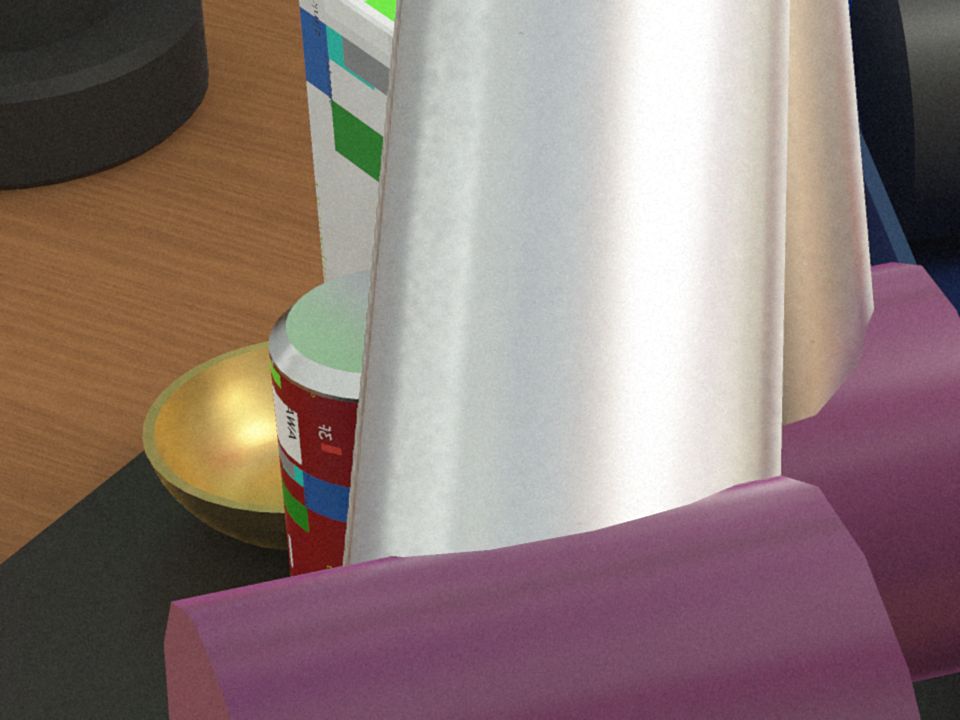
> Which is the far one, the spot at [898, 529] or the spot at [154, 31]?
The spot at [154, 31] sits farther back.
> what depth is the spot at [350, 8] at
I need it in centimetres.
Depth: 96.7 centimeters.
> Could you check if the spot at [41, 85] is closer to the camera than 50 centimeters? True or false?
false
